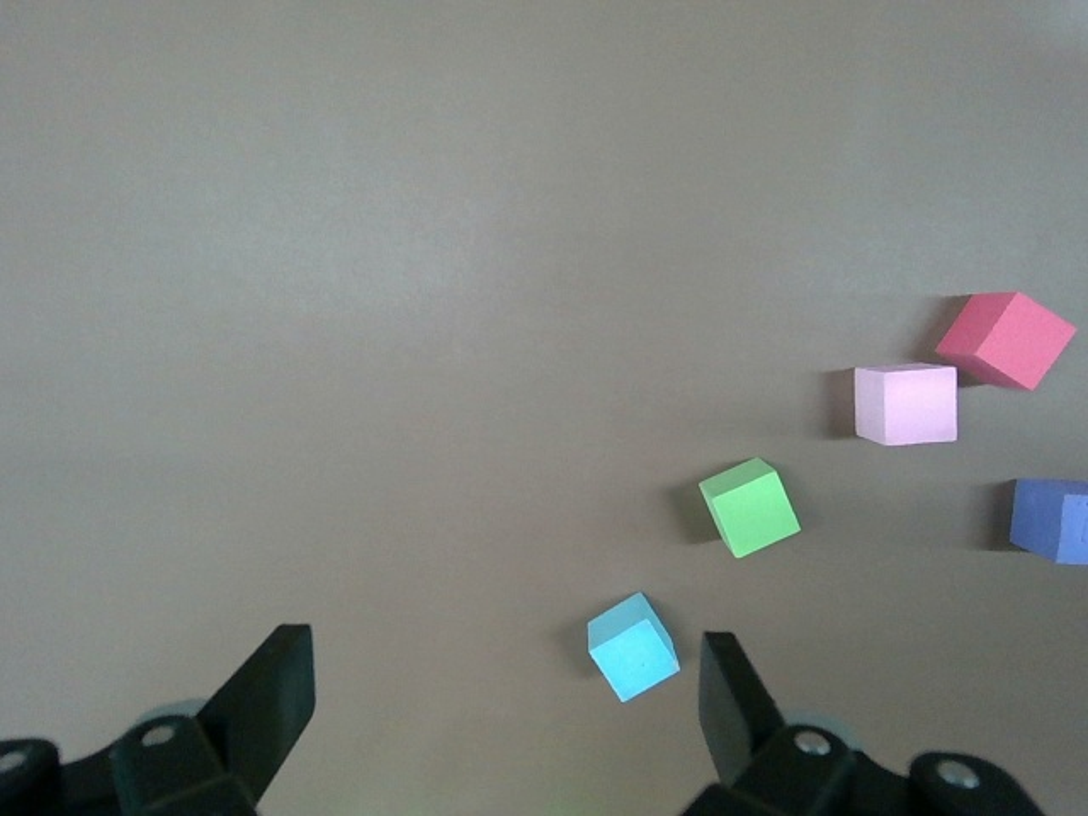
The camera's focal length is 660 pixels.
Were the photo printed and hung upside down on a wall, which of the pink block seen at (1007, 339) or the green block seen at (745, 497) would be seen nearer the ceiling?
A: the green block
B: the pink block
A

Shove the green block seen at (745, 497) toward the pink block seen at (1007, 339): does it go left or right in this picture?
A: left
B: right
B

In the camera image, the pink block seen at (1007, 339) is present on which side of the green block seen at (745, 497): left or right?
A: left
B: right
B

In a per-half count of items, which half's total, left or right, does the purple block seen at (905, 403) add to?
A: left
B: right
B

